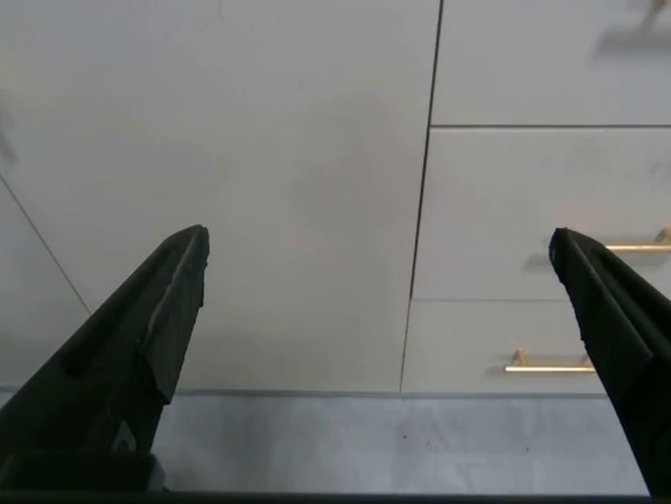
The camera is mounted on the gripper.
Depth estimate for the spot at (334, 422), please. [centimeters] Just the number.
72.4
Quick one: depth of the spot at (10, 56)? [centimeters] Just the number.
32.6
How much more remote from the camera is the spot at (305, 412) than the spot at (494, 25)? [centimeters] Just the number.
43.7
